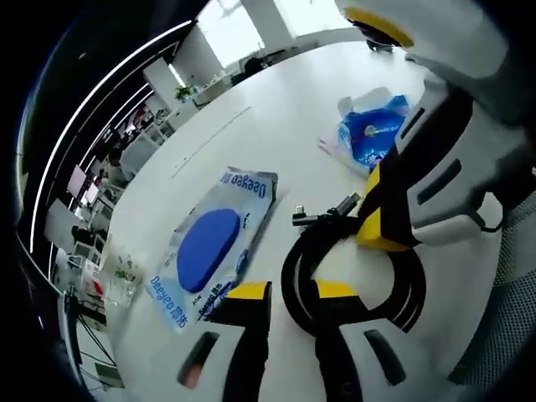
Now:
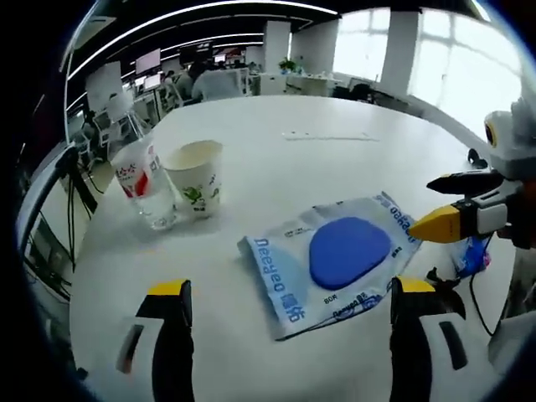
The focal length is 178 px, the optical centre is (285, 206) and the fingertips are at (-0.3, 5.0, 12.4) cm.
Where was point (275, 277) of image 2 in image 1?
[166, 299]
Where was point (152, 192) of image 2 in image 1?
[104, 288]
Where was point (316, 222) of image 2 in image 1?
[179, 241]
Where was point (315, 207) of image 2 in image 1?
[175, 230]
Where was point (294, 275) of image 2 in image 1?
[177, 291]
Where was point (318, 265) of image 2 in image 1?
[183, 276]
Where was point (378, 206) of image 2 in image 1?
[223, 187]
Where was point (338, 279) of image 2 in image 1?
[195, 280]
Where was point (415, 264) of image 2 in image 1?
[277, 217]
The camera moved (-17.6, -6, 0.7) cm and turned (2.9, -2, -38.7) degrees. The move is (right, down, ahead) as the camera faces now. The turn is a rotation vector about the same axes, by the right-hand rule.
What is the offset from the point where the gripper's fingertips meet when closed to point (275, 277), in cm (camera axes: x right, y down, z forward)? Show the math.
Same point in image 1: (166, 299)
Lens distortion: too large to triangulate
Depth by eye ≈ 15.7 cm
Right of the camera ≈ -0.9 cm
Down from the camera ≈ 6.7 cm
From the fingertips = (right, down, depth) - fingertips = (-0.9, 6.7, 15.7) - (-0.3, 5.0, 12.4) = (-0.6, 1.7, 3.3) cm
Between the fingers? no
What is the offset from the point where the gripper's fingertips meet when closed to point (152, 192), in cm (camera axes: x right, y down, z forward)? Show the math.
Same point in image 1: (104, 288)
Lens distortion: too large to triangulate
Depth by eye ≈ 15.5 cm
Right of the camera ≈ -14.7 cm
Down from the camera ≈ -1.6 cm
From the fingertips = (right, down, depth) - fingertips = (-14.7, -1.6, 15.5) - (-0.3, 5.0, 12.4) = (-14.4, -6.6, 3.1) cm
Between the fingers? no
